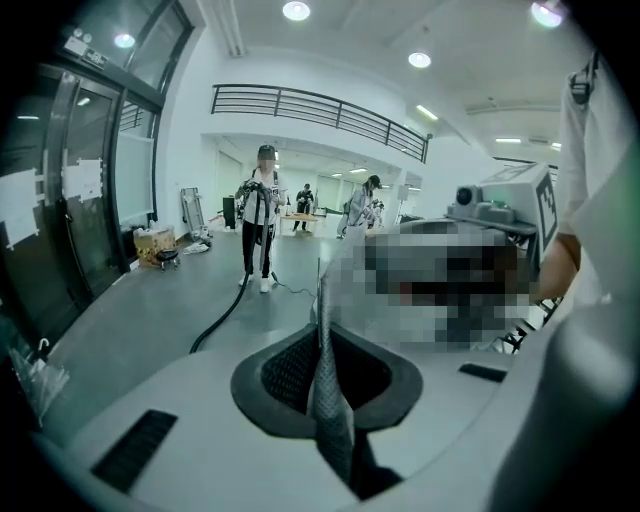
1. Could you estimate how far the surface at (194, 330) is from the camera (m)? Digits only.
0.98
2. camera to the surface at (197, 181) distance pls
[m] Digits only.
2.67
3. Estimate how far from the lens the surface at (301, 129) is. [m] Digits only.
2.87
4. Which one is more in the foreground, the surface at (201, 318) or the surface at (427, 216)?
surface at (201, 318)
5. What's the depth of the surface at (369, 138) in this frame (m)? Digits only.
3.35
6. How much distance separates the camera from the surface at (320, 156) (m)? Digits only.
4.32
7. How long would a straight line from the surface at (320, 156) to the surface at (369, 138) be (m)? Digits only.
1.62
